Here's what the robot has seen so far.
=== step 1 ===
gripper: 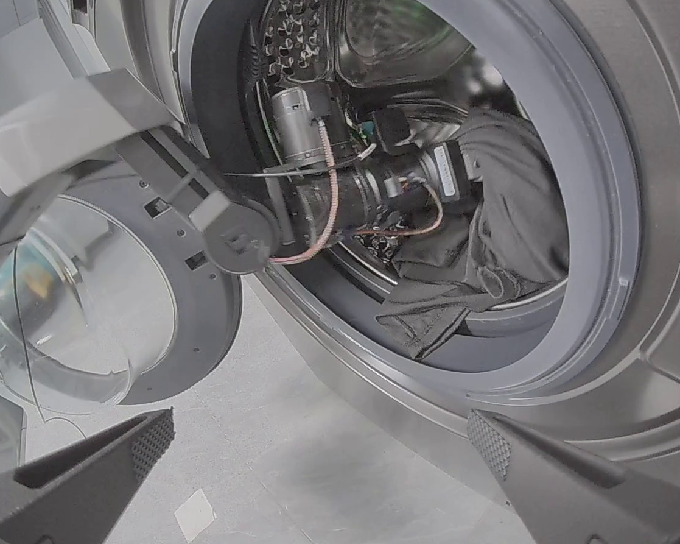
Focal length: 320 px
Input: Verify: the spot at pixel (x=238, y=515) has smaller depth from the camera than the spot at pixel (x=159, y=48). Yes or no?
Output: no
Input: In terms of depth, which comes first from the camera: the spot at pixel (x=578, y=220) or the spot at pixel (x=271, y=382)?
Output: spot at pixel (x=578, y=220)
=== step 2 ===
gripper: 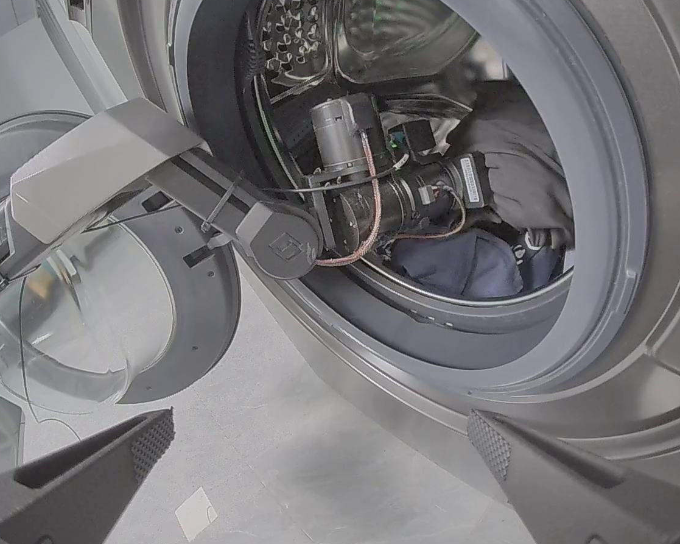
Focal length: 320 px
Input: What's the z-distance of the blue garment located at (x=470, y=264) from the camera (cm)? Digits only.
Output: 30.6
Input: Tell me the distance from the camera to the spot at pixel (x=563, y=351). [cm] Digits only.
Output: 12.7
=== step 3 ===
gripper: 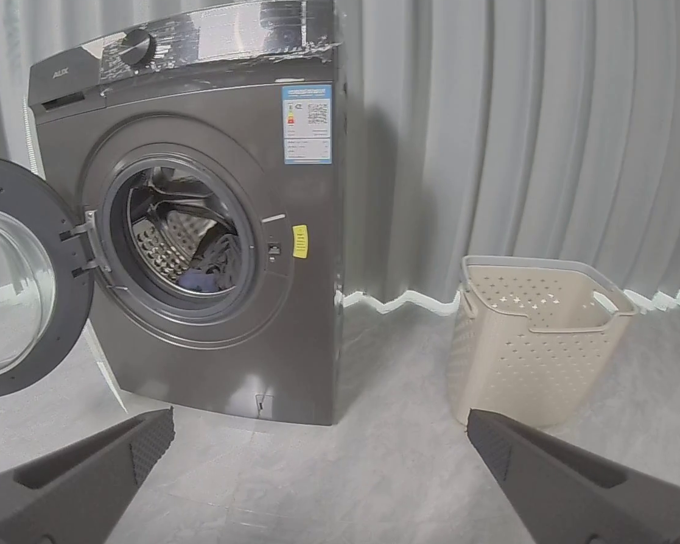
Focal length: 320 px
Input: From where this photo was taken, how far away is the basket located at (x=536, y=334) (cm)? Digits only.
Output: 56.3
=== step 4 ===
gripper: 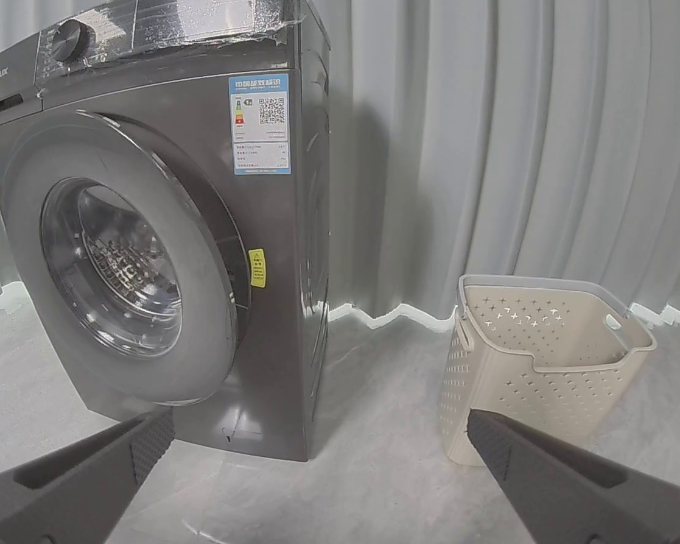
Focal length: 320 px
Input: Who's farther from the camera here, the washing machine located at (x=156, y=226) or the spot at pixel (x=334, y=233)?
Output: spot at pixel (x=334, y=233)
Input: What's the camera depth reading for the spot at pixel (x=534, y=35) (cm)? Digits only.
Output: 65.5
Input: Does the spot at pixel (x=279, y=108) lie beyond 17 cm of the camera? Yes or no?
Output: yes
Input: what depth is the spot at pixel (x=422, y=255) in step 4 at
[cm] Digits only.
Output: 102.6
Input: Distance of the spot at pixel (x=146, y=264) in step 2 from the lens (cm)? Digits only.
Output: 32.4
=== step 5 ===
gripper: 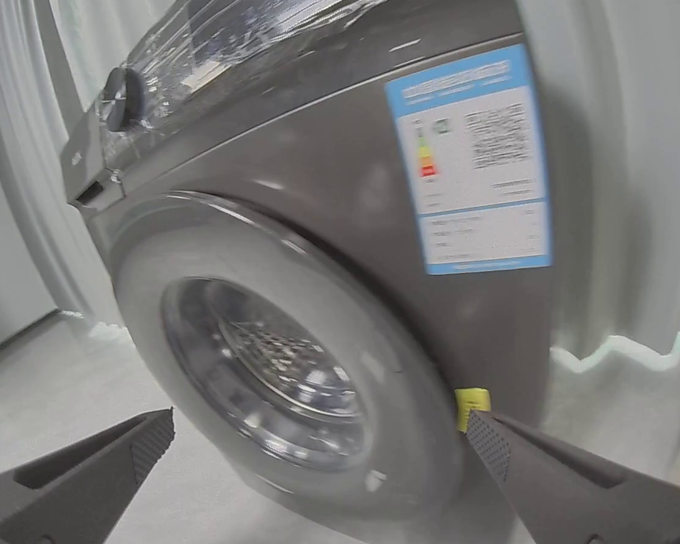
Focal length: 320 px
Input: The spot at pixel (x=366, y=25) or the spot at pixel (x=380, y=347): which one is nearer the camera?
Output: spot at pixel (x=366, y=25)
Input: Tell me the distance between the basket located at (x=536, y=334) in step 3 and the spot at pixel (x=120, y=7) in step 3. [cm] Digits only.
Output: 155.1
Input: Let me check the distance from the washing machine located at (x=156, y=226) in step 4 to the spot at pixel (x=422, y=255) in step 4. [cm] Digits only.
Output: 85.1
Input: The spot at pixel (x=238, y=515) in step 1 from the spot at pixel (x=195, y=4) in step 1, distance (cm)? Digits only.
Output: 72.4
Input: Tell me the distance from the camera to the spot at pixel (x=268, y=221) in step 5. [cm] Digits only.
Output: 22.3
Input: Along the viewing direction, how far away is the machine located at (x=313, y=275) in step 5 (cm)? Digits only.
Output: 22.9
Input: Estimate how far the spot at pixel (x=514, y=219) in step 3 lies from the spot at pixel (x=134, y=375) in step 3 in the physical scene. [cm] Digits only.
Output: 125.1
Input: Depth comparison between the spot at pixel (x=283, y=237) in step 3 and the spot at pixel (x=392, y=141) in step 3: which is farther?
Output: spot at pixel (x=392, y=141) in step 3
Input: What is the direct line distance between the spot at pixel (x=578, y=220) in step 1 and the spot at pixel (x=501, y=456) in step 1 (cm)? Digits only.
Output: 7.4
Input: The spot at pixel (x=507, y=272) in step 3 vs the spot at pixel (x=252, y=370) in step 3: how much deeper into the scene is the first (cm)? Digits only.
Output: 13.7
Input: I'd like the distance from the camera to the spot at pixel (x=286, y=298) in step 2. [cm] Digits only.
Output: 40.1
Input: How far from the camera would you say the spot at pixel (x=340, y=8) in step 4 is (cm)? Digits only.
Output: 68.4
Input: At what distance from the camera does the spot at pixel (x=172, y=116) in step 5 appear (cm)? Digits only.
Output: 20.2
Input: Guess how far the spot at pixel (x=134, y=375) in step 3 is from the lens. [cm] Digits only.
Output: 69.1
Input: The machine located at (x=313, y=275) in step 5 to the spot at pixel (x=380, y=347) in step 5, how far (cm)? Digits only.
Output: 7.1
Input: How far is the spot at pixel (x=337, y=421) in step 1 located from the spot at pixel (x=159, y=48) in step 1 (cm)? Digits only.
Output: 64.4
